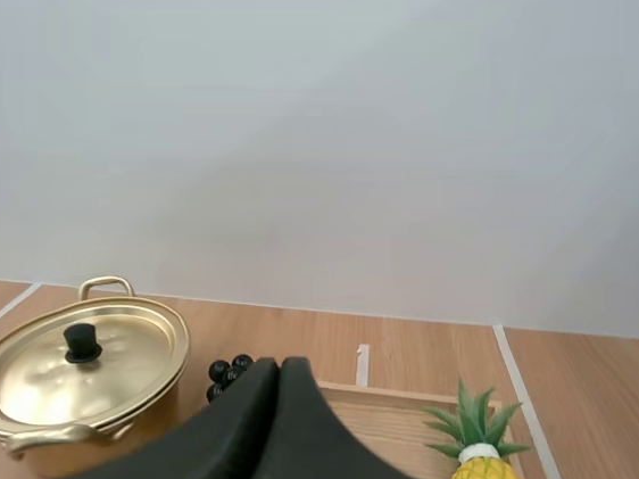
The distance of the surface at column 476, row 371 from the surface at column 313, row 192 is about 266 millimetres.
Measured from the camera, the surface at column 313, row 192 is 494 millimetres away.
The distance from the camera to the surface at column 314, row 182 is 488 millimetres.
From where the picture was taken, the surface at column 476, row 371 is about 469 millimetres away.
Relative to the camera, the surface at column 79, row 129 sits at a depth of 497 millimetres.
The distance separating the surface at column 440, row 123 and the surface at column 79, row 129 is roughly 391 millimetres.
